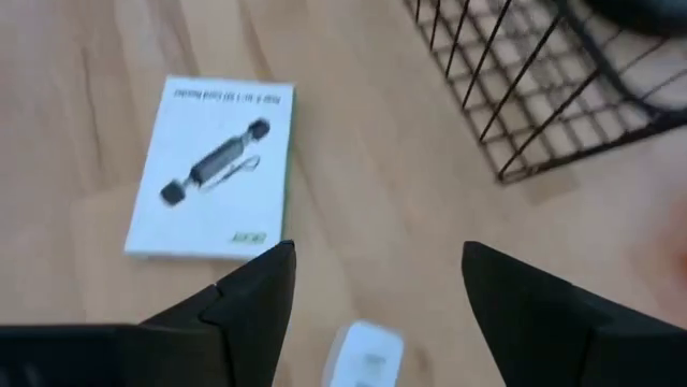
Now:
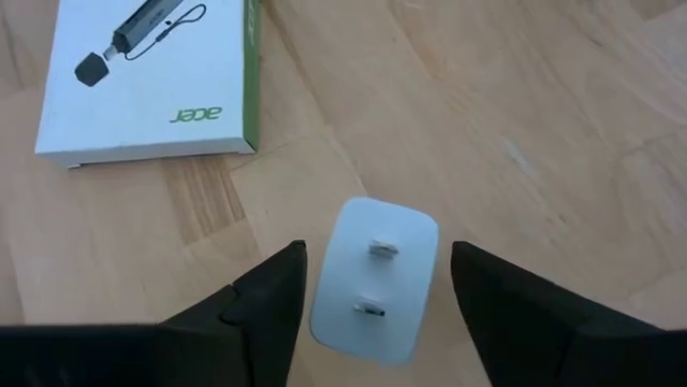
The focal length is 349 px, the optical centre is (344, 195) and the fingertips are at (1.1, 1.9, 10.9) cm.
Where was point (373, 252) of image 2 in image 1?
[366, 362]
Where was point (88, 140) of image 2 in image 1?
[167, 245]
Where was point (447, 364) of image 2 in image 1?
out of view
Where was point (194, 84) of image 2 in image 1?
[248, 214]
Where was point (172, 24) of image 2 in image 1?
[235, 167]
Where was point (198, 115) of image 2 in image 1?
[249, 237]
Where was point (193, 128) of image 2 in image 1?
[245, 247]
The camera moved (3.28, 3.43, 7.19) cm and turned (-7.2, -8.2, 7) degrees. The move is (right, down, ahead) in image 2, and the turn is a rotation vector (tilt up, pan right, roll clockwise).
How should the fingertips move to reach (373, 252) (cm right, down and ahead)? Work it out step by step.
Same point in image 1: (366, 362)
Lens distortion: small
Corrected for the turn = (366, 362) rotated by (7.2, 8.2, -7) degrees = (432, 307)
Parallax in x = 432 - 373 = 59 px
Pixels from centre = 432 - 344 = 88 px
Depth = (focal length * move right - pixels from centre * move ahead) / parallax = (349 * 3.28 - 88 * 7.19) / 59 = (1144.72 - 632.72) / 59 = 512 / 59 = 8.7 cm
Right of the camera = (x - centre x) * depth / focal length = (373 - 344) * 8.7 / 349 = 0.7 cm
Down from the camera = (y - centre y) * depth / focal length = (252 - 195) * 8.7 / 349 = 1.4 cm
Offset = (right, down, depth) - fingertips = (0.7, 1.4, 8.7) - (1.1, 1.9, 10.9) = (-0.4, -0.5, -2.2) cm
Would the fingertips close on that exact spot? maybe
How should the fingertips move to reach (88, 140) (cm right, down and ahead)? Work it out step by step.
Same point in image 1: (167, 245)
Lens distortion: small
Corrected for the turn = (167, 245) rotated by (7.2, 8.2, -7) degrees = (232, 216)
Parallax in x = 232 - 88 = 144 px
Pixels from centre = 232 - 344 = -112 px
Depth = (focal length * move right - pixels from centre * move ahead) / parallax = (349 * 3.28 - (-112) * 7.19) / 144 = (1144.72 - (-805.28)) / 144 = 1950 / 144 = 13.5 cm
Right of the camera = (x - centre x) * depth / focal length = (88 - 344) * 13.5 / 349 = -9.9 cm
Down from the camera = (y - centre y) * depth / focal length = (140 - 195) * 13.5 / 349 = -2.1 cm
Offset = (right, down, depth) - fingertips = (-9.9, -2.1, 13.5) - (1.1, 1.9, 10.9) = (-11.0, -4.0, 2.6) cm
Would the fingertips close on that exact spot? no
